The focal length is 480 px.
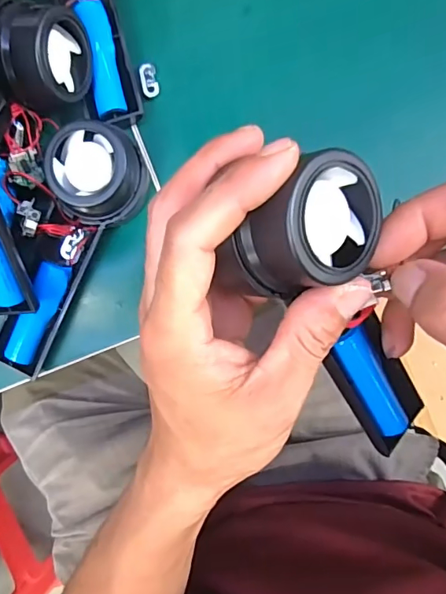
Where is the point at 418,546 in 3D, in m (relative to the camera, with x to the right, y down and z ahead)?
(0.158, 0.205, 0.401)

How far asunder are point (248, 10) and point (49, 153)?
0.540 ft

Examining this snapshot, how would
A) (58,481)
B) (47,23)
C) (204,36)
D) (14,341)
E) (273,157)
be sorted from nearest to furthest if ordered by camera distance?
(273,157)
(47,23)
(14,341)
(204,36)
(58,481)

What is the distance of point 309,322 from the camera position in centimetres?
19.4

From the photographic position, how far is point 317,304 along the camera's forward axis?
0.638 feet

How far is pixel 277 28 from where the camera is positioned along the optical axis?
0.329m

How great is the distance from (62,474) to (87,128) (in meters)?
0.347

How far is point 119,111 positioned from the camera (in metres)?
0.305

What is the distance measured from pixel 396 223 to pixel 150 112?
7.59 inches

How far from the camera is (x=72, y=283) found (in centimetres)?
29.7

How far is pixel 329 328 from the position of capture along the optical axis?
0.639 feet

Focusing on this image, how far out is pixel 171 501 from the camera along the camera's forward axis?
0.218m

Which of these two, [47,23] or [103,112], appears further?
[103,112]

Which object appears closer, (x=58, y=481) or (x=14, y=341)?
(x=14, y=341)

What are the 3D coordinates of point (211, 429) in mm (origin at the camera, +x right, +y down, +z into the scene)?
(-5, 55, 195)

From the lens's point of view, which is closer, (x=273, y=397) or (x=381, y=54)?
(x=273, y=397)

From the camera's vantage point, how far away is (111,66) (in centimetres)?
30.5

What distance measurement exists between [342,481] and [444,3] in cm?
36.0

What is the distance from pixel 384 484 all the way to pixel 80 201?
346 mm

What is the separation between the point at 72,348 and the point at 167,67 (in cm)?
19.7

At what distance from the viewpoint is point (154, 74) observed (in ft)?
1.041

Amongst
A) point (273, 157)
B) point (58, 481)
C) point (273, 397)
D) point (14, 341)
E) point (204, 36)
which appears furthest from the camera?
point (58, 481)

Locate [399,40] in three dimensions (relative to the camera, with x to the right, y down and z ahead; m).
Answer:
(0.108, -0.160, 0.331)
